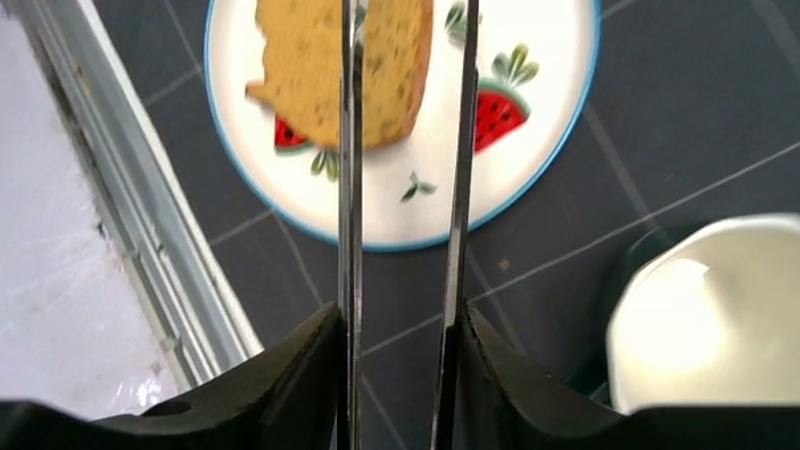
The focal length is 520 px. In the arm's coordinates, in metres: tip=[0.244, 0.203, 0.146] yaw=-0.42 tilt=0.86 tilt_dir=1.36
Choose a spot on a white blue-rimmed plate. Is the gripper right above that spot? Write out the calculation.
White blue-rimmed plate: at (537, 36)
Spot straight below the gripper: (469, 276)
Error right in the image ≈ 0.035 m
Error up in the image ≈ 0.118 m
Image right, in the arm's axes = (cos(yaw), sin(yaw)) = (cos(-0.42), sin(-0.42)) = (0.913, -0.408)
Image up, in the arm's axes = (-sin(yaw), cos(yaw)) = (0.408, 0.913)
Move = error right × image right + error up × image up = 0.035 × (0.913, -0.408) + 0.118 × (0.408, 0.913) = (0.080, 0.093) m
Target = tip + move = (0.244, 0.203) + (0.080, 0.093) = (0.324, 0.296) m
Distance to move = √(0.080² + 0.093²) = 0.123 m
Lined up (within 0.02 m)? 0.123 ≥ 0.02, so no
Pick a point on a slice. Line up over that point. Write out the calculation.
Slice: at (299, 0)
Spot straight below the gripper: (469, 276)
Error right in the image ≈ -0.082 m
Error up in the image ≈ 0.139 m
Image right, in the arm's axes = (cos(yaw), sin(yaw)) = (cos(-0.42), sin(-0.42)) = (0.913, -0.408)
Image up, in the arm's axes = (-sin(yaw), cos(yaw)) = (0.408, 0.913)
Move = error right × image right + error up × image up = -0.082 × (0.913, -0.408) + 0.139 × (0.408, 0.913) = (-0.018, 0.160) m
Target = tip + move = (0.244, 0.203) + (-0.018, 0.160) = (0.226, 0.363) m
Distance to move = √((-0.018)² + 0.160²) = 0.161 m
Lined up before moving (within 0.02 m)? 0.161 ≥ 0.02, so no
